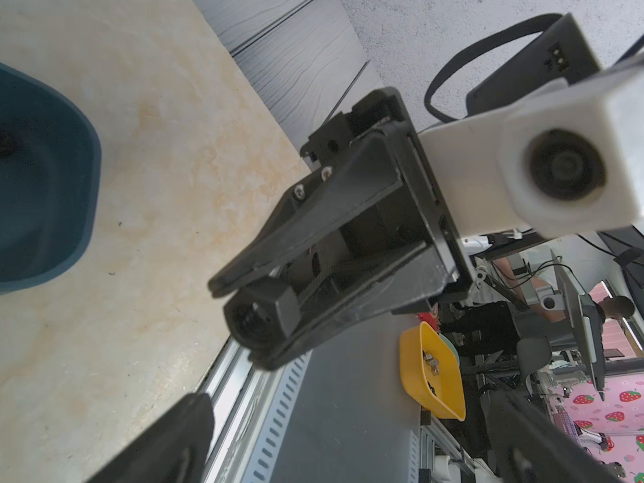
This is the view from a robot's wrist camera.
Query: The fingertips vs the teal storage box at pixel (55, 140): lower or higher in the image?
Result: Lower
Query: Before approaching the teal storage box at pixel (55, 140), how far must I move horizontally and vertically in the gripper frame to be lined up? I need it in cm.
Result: 25.1 cm to the left / 3.5 cm up
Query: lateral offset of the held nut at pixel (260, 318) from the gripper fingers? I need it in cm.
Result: 2.5 cm to the left
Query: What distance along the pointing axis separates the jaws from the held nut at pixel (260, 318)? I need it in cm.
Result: 0.8 cm
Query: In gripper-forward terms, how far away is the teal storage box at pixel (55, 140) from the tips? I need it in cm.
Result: 20.7 cm
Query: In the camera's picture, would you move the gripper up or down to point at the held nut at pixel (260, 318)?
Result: Up
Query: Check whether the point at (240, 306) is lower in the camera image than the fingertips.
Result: No
